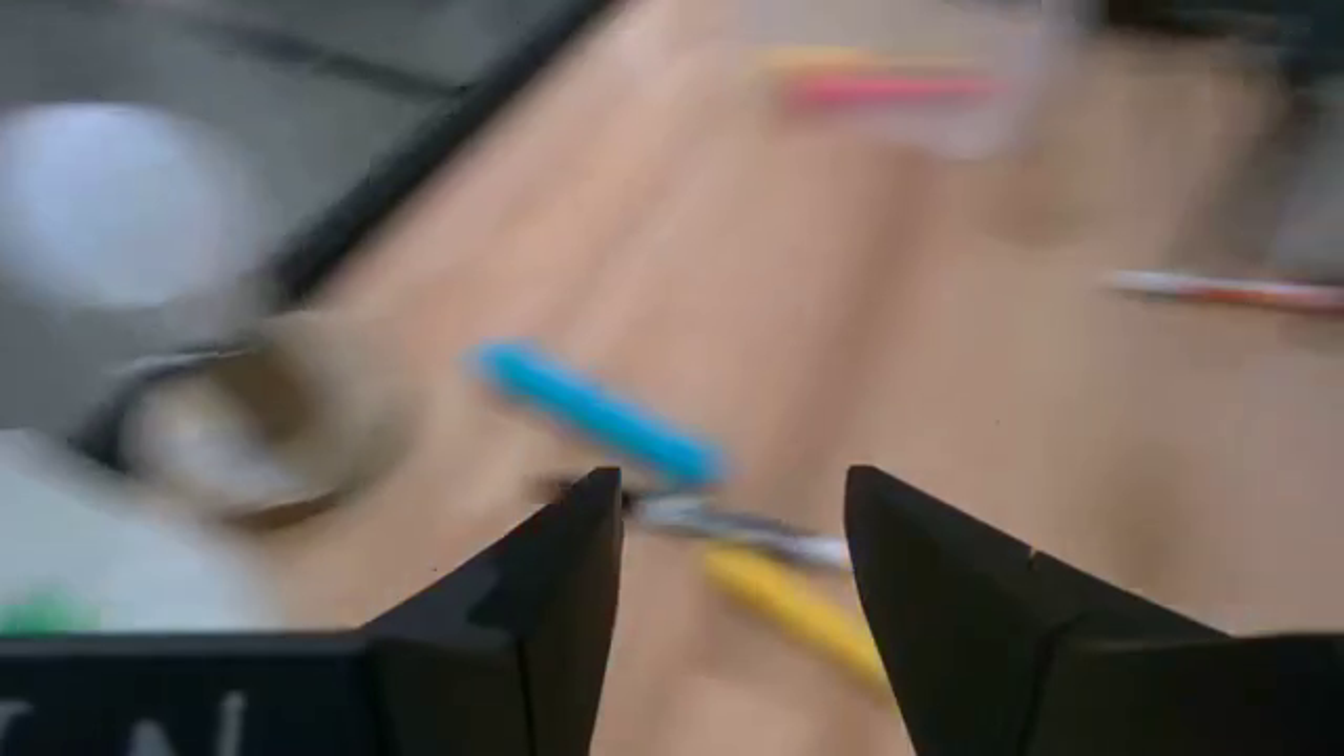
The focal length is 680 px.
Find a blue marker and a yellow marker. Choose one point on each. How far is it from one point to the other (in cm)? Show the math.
Blue marker: at (526, 374), depth ≈ 29.6 cm
Yellow marker: at (748, 576), depth ≈ 24.2 cm
Offset in the image plane ≈ 11.6 cm
Depth offset = 29.6 − 24.2 = 5.4 cm
Total distance = √(offset in the image plane² + depth offset²) = √(11.6² + 5.4²) = 12.8 cm
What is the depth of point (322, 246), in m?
0.352
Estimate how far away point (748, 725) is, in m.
0.226
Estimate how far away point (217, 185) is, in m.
0.204
